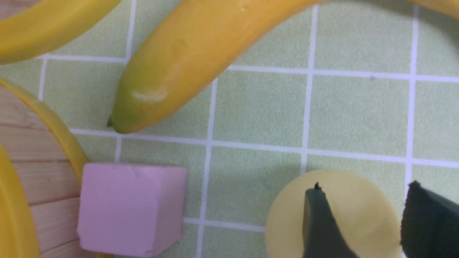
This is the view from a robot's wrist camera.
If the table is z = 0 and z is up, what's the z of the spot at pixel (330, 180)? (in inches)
1.2 inches

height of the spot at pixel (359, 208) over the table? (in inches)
1.4 inches

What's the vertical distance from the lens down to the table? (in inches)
6.3 inches

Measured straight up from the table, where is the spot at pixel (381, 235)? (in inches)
1.5 inches

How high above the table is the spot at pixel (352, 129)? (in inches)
0.0 inches

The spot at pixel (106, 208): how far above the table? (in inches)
1.3 inches

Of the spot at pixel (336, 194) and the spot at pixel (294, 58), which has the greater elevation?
The spot at pixel (336, 194)

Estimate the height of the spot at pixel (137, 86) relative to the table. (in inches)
1.0 inches

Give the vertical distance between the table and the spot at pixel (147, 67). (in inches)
1.1 inches

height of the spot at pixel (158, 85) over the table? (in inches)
1.1 inches

